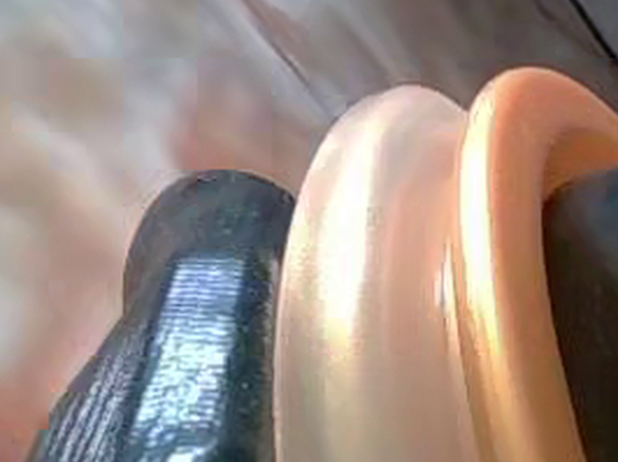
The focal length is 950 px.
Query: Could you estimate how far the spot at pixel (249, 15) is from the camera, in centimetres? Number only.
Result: 32.4
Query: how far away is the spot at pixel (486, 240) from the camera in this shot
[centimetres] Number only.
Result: 7.8
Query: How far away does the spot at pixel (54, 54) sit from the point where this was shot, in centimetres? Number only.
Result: 23.3
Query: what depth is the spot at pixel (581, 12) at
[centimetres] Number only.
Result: 79.9
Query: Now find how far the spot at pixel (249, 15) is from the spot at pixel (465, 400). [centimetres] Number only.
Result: 26.8
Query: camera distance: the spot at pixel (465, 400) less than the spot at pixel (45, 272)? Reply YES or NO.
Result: YES.
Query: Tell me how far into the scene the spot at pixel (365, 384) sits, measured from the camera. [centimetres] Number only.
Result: 7.2
